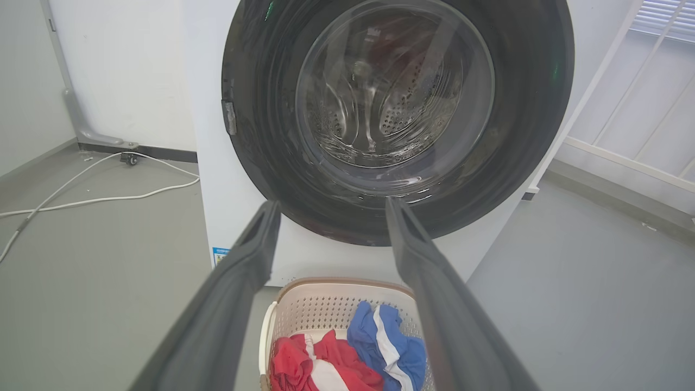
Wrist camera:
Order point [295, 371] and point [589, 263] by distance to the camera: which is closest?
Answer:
point [295, 371]
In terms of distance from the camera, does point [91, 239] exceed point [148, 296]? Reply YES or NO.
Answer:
YES
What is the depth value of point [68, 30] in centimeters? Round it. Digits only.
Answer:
81
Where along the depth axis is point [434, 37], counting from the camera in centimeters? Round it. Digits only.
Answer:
38
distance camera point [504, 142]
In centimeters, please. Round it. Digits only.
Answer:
42
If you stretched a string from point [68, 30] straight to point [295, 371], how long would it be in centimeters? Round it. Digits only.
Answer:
121
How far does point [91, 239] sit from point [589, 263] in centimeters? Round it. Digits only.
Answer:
163
